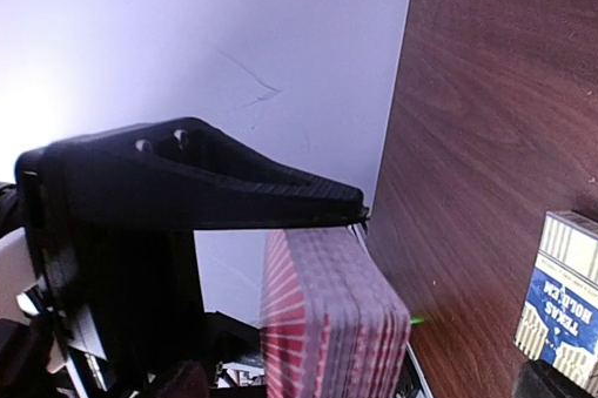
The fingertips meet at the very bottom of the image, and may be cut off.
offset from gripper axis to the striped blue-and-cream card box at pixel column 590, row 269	11.7 centimetres right and 2.5 centimetres down
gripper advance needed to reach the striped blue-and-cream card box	7.9 centimetres
